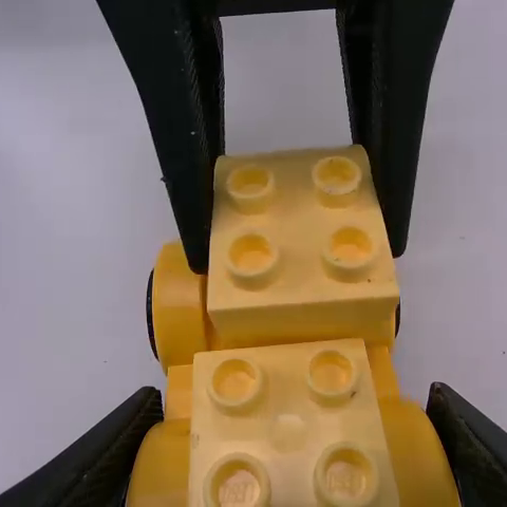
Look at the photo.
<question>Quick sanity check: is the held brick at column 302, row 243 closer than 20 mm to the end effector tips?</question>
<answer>No</answer>
